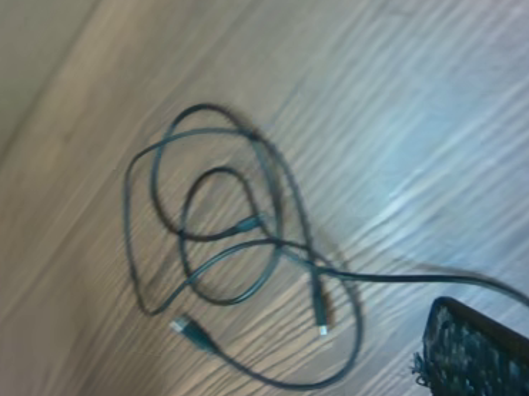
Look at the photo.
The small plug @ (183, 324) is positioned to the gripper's left.
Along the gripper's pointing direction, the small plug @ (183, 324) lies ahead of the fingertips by 266 mm.
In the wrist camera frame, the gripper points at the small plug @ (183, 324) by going down.
